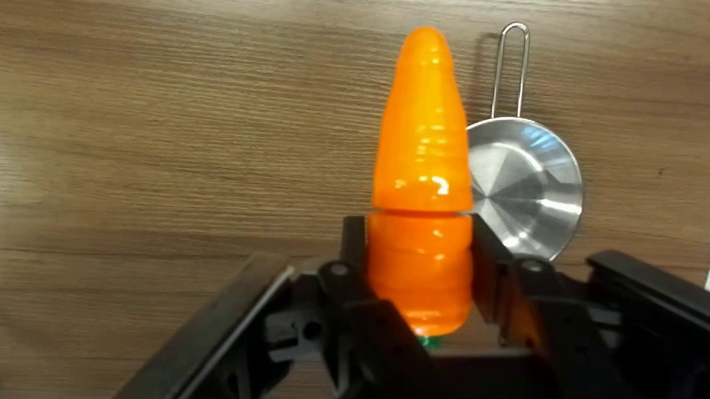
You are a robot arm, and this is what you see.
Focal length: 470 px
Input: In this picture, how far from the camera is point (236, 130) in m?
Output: Somewhere near 0.375 m.
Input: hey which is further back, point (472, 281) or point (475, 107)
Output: The more distant is point (475, 107).
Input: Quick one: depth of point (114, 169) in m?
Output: Estimated at 0.372 m.
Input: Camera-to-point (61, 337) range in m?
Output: The camera is 0.403 m from point (61, 337).
